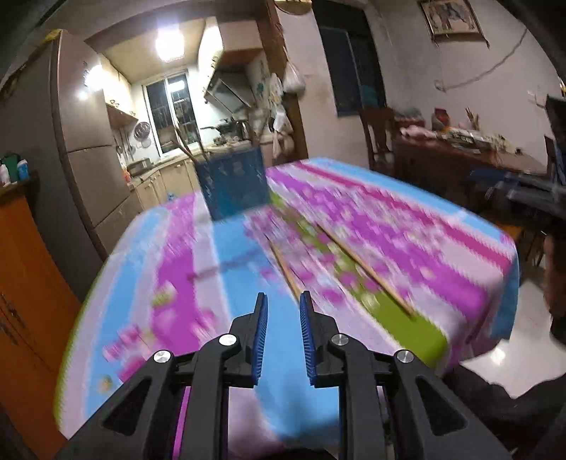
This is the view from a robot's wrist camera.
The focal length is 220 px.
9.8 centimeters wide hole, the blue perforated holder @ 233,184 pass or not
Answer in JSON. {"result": false}
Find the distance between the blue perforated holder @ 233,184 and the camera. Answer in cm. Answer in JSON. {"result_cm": 45.0}
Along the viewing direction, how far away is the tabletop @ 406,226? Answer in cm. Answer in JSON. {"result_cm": 32.4}
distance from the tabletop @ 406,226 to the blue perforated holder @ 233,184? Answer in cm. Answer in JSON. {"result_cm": 35.3}
